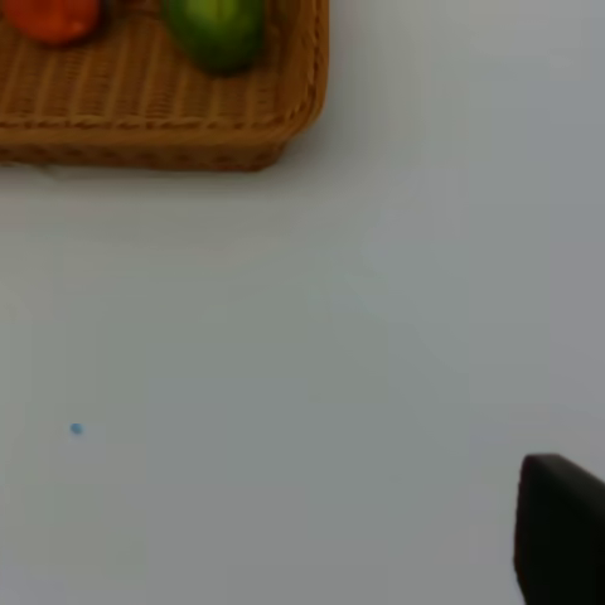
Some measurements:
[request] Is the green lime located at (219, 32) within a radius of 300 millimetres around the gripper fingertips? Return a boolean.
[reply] False
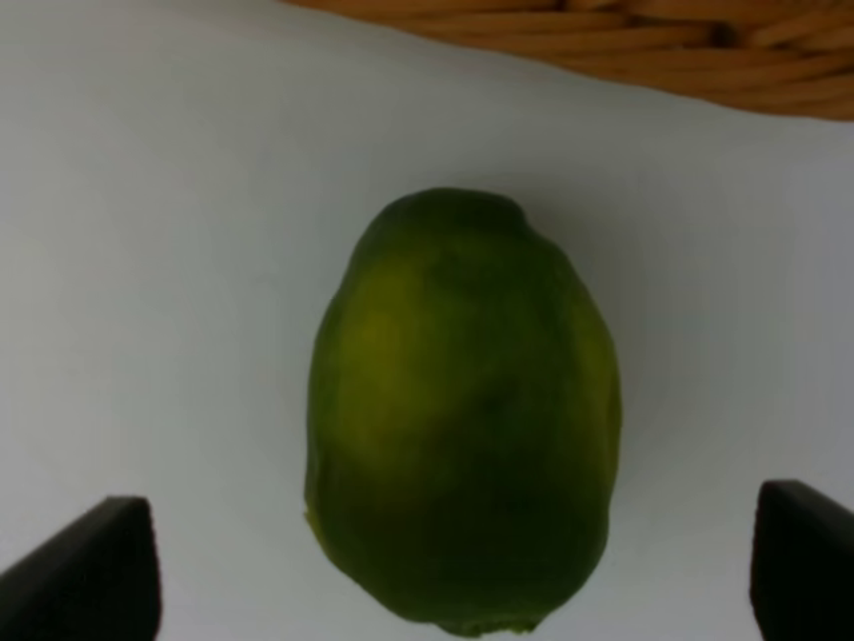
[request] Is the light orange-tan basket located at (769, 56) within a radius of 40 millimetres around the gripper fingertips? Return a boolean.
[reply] False
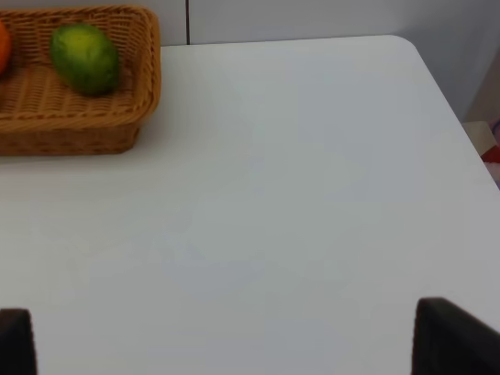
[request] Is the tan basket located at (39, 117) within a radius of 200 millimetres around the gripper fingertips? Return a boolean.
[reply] False
